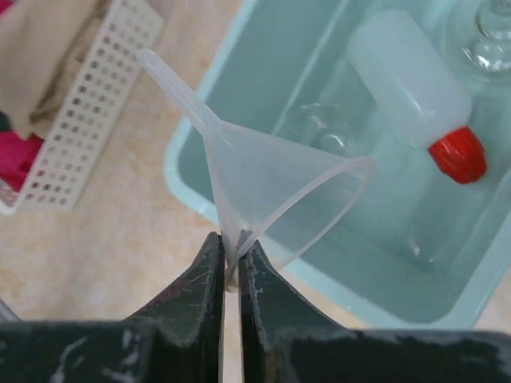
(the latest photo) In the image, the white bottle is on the right.
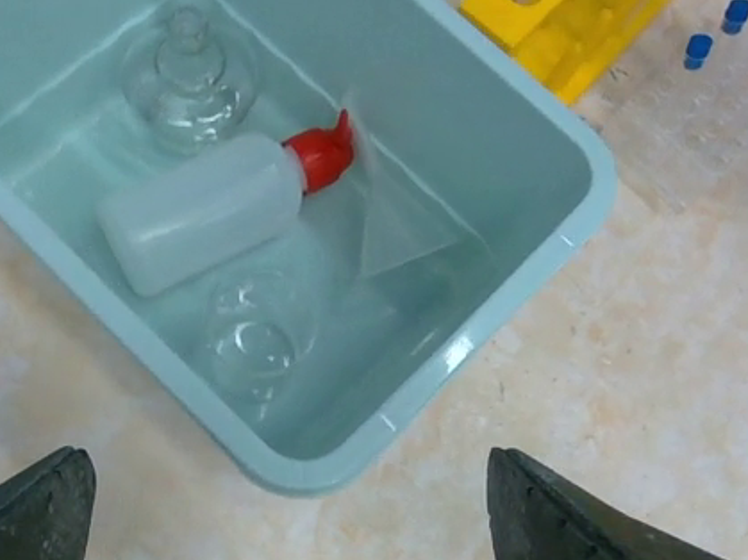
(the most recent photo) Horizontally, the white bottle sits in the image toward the left.
